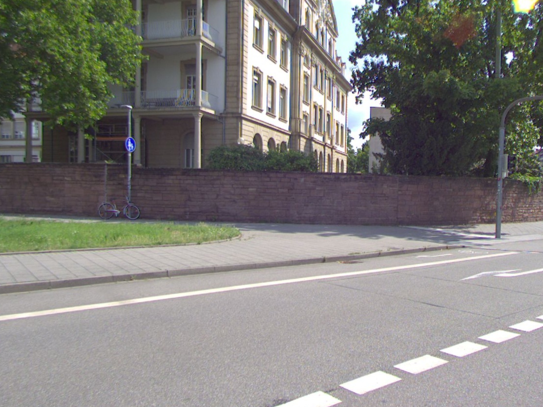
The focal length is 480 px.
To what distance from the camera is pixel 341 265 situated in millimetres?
10902

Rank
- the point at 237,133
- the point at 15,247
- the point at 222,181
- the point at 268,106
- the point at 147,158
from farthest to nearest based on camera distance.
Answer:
1. the point at 268,106
2. the point at 147,158
3. the point at 237,133
4. the point at 222,181
5. the point at 15,247

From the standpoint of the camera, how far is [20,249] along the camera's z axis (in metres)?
10.7

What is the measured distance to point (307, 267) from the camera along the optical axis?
10.6 meters

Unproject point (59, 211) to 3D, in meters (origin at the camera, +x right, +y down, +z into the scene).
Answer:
(-9.31, 0.32, 22.22)

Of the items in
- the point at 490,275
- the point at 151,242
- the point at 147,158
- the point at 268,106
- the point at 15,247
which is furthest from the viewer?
the point at 268,106

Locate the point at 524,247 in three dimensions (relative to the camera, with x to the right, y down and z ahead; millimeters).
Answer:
(7972, 1339, 14746)

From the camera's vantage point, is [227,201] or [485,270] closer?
[485,270]

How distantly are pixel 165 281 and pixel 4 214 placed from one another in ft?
53.4

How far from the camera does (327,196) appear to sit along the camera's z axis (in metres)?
21.4

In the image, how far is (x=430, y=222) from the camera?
74.9 ft

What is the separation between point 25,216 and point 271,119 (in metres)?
21.7

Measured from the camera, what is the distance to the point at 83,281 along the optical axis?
846cm

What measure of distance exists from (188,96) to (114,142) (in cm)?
847

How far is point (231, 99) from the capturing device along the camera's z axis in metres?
33.2

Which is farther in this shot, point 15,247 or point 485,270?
point 15,247

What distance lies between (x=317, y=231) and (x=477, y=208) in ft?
36.3

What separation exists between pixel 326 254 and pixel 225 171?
9.98 meters

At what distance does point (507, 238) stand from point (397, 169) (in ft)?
23.4

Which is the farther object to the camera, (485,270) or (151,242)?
(151,242)

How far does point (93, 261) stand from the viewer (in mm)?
9921

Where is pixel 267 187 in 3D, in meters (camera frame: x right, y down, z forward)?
(-0.15, -0.69, 21.07)

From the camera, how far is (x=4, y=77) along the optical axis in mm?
22863
